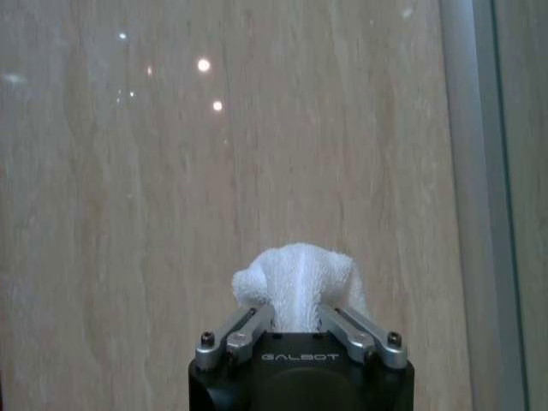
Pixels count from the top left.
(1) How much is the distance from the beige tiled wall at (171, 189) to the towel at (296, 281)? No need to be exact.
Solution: Around 7 inches
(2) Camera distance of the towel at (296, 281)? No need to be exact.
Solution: Around 7 inches
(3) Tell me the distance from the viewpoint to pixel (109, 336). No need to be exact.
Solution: Around 11 inches
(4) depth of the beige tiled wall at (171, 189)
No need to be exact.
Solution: Around 11 inches
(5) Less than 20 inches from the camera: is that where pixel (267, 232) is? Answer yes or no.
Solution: Yes
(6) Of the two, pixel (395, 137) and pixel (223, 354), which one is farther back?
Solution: Pixel (395, 137)
